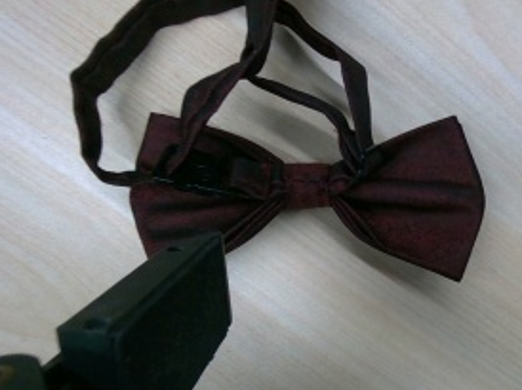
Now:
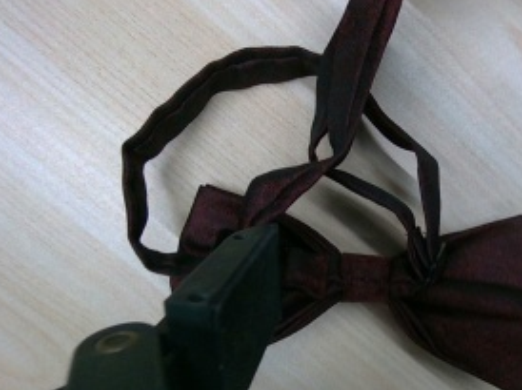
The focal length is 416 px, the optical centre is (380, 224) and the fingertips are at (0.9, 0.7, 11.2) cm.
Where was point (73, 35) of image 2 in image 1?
out of view
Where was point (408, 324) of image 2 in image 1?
[351, 221]
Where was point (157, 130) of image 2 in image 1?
[103, 62]
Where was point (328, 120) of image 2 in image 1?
[251, 29]
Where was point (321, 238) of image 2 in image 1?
[264, 151]
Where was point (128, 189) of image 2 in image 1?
[80, 115]
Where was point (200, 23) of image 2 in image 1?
out of view
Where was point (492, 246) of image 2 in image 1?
[428, 147]
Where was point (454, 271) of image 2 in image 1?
[394, 173]
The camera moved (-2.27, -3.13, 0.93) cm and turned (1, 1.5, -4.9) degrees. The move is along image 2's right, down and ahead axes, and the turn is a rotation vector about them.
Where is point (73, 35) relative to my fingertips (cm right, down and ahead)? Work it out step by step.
Same point in image 1: out of view, so can't triangulate
Estimated depth ≈ 13.6 cm
Right of the camera ≈ -10.2 cm
Down from the camera ≈ -6.3 cm
From the fingertips = (right, down, depth) - fingertips = (-10.2, -6.3, 13.6) - (0.9, 0.7, 11.2) = (-11.1, -7.0, 2.4) cm
Between the fingers? no
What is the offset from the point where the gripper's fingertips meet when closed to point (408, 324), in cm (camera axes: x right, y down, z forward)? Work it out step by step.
Same point in image 1: (351, 221)
Lens distortion: small
With the camera's turn undone = (351, 221) rotated by (-1, -1.5, 4.9) degrees = (340, 225)
Disparity in y = 225 - 324 = -99 px
Pixels from centre = 225 - 224 = 1 px
Depth = (focal length · move down - pixels from centre · move ahead) / disparity = (416 · (-3.13) - 1 · 0.93) / (-99) = (-1302.08 - 0.93) / (-99) = -1303.01 / (-99) = 13.2 cm
Right of the camera = (x - centre x) · depth / focal length = (408 - 380) · 13.2 / 416 = 0.9 cm
Down from the camera = (y - centre y) · depth / focal length = (324 - 224) · 13.2 / 416 = 3.2 cm
From the fingertips = (right, down, depth) - fingertips = (0.9, 3.2, 13.2) - (0.9, 0.7, 11.2) = (0.0, 2.5, 2.0) cm
Between the fingers? no
